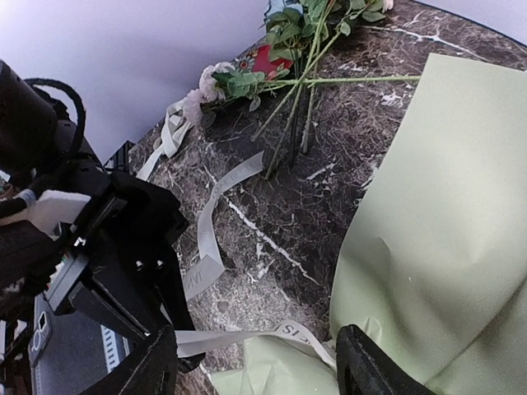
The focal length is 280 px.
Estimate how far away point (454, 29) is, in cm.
32.6
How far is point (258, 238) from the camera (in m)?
0.34
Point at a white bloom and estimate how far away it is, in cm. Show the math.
Location: (193, 113)
Edge pixels: (190, 123), (195, 89)
Span in pixels = sqrt((195 - 190)^2 + (123 - 89)^2) = 34 px
True span: about 6.4 cm
Distance = focal length * true span / span in pixels = 280 * 6.4 / 34 = 52.7 cm
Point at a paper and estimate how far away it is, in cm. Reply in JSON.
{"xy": [432, 259], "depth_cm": 13.6}
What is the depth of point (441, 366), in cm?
13.8
